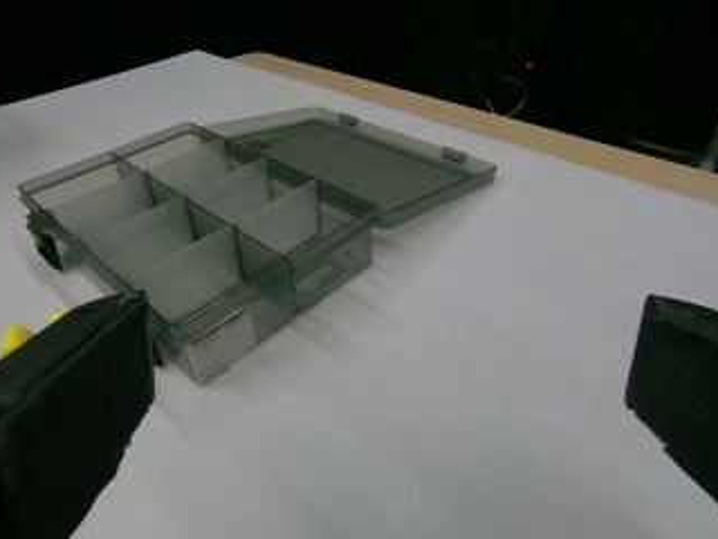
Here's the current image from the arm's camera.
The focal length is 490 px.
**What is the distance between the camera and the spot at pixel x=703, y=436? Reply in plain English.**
The distance between the lens and the spot at pixel x=703, y=436 is 7.4 cm.

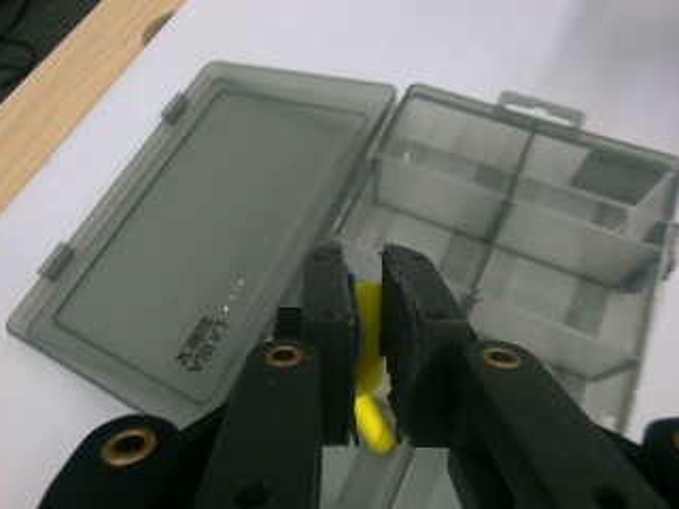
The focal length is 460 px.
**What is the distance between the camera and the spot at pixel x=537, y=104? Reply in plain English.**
The distance between the lens and the spot at pixel x=537, y=104 is 23.5 cm.

